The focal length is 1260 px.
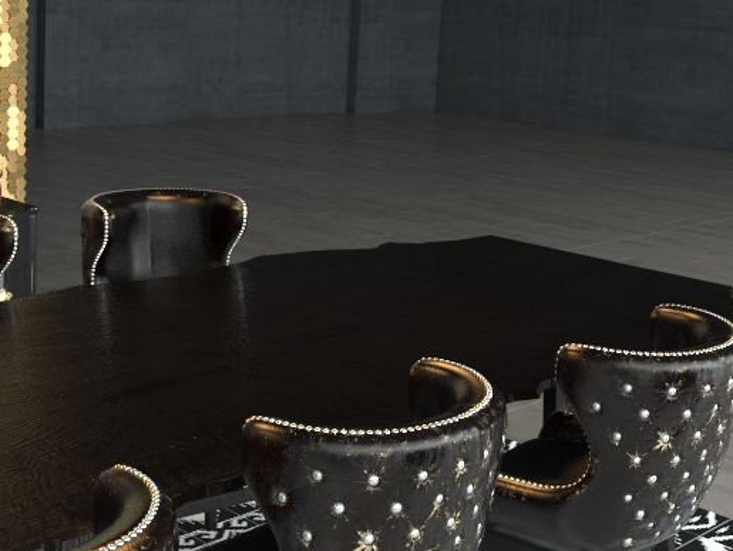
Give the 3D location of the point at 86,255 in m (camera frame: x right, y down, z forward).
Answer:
(-0.78, -0.06, 3.52)

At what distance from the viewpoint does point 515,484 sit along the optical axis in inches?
98.3

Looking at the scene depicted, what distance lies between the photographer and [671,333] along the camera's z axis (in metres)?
2.70

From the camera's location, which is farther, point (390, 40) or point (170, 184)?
point (390, 40)

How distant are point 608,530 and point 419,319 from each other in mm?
879

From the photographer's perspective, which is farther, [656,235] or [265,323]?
[656,235]

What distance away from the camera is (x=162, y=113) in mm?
14627

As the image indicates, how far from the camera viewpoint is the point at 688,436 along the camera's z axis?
93.6 inches

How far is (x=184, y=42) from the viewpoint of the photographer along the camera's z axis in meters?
14.8

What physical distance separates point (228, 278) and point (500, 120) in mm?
14067

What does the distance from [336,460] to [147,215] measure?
203 centimetres

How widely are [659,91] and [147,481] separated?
14.6m

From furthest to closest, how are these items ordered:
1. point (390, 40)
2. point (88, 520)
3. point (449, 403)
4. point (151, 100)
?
point (390, 40) > point (151, 100) > point (449, 403) > point (88, 520)

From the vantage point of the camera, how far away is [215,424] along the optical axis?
235 cm

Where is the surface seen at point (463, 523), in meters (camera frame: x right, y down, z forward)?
(0.15, 0.38, 1.97)

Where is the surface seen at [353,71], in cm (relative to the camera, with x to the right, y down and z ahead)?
(-17, -274, 1684)

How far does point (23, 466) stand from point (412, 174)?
9.83m

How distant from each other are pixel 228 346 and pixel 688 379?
103cm

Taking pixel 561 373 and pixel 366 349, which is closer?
pixel 561 373

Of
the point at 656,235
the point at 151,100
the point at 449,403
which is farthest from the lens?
the point at 151,100

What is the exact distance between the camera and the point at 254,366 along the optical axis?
8.88ft

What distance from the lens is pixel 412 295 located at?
3.39 meters

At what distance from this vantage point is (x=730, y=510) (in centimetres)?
446
